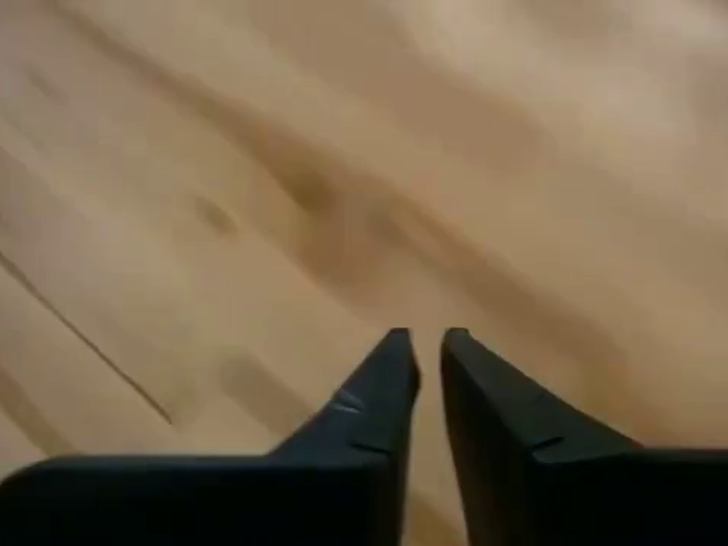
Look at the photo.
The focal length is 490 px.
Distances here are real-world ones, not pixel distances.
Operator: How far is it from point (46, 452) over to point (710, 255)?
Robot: 312mm
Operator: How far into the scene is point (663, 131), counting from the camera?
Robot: 240mm
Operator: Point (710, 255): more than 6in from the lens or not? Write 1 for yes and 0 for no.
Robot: 1
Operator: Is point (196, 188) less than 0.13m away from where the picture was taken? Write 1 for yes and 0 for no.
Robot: 0
